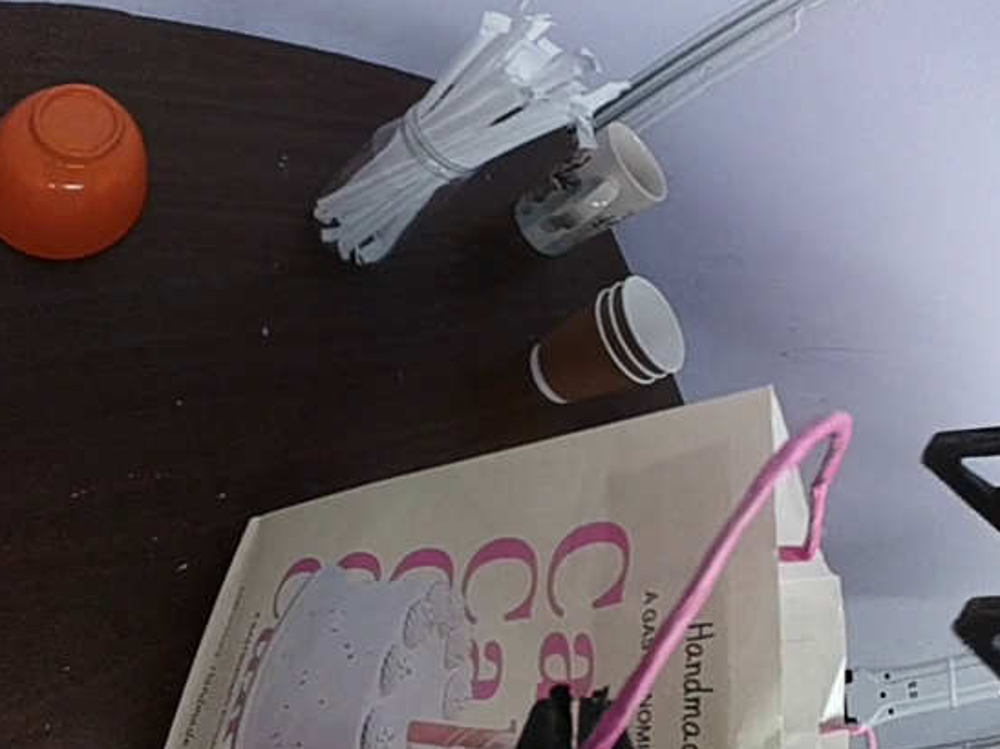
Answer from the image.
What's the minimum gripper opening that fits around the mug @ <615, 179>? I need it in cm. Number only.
7.8
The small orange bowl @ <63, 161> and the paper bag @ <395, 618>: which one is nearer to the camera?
paper bag
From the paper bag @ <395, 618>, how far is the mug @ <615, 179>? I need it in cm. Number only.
46.0
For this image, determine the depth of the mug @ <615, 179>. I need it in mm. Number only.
543
